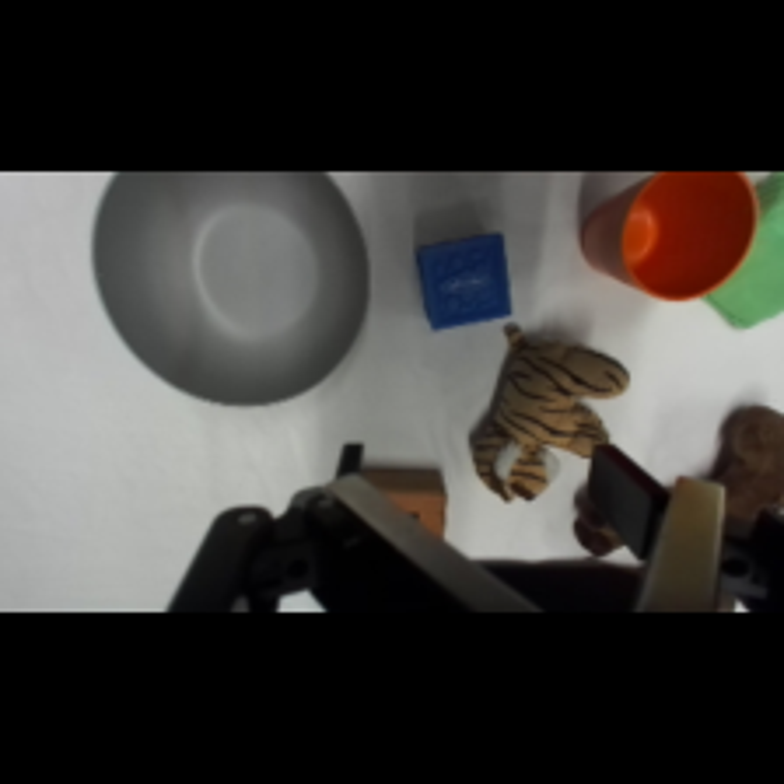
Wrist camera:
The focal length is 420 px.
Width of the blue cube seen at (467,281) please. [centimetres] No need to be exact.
roughly 5 cm
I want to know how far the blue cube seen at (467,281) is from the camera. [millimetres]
289 mm, roughly.
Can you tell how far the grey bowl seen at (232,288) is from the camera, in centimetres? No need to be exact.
It's about 34 cm away.
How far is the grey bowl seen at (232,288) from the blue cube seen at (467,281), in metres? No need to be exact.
~0.18 m
